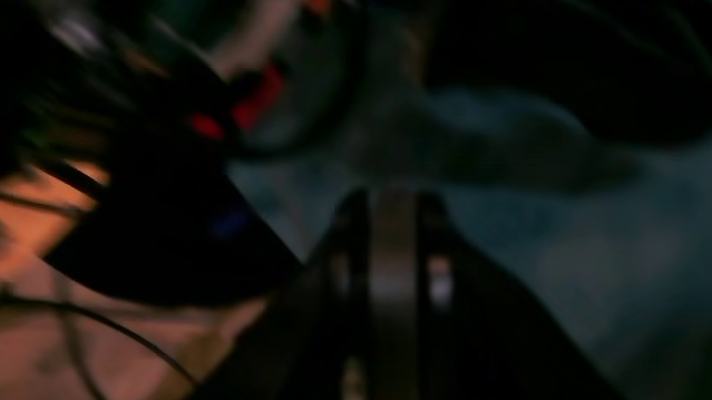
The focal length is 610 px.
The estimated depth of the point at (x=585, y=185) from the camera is 23.3 cm.
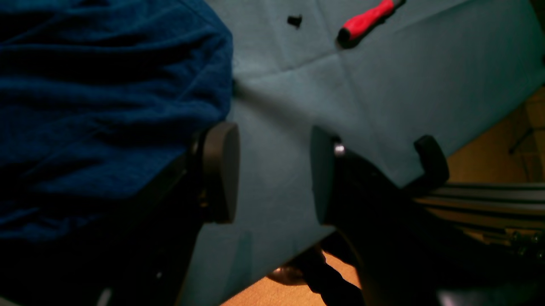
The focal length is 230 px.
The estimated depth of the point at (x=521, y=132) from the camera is 149.0 cm.
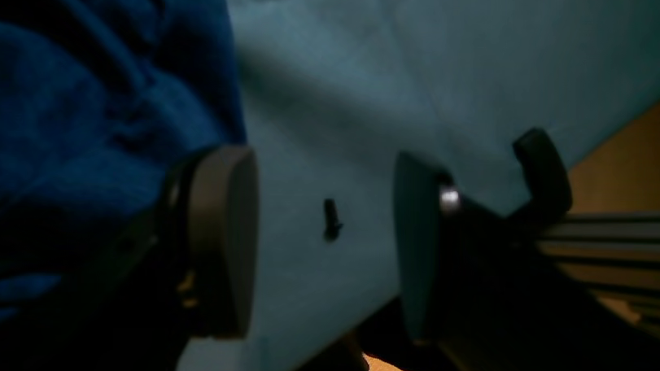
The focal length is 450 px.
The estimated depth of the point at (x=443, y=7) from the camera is 27.3 cm.
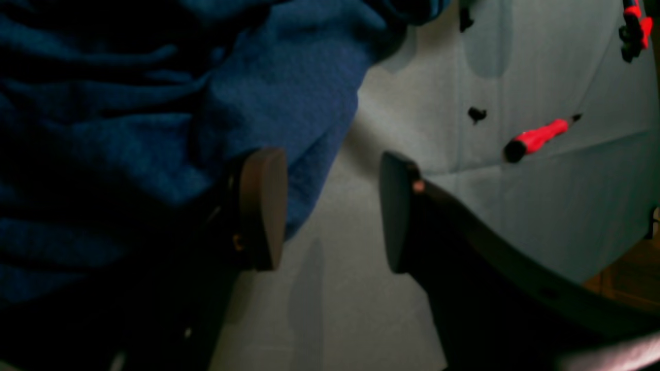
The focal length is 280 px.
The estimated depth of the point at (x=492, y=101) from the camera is 24.4 cm.
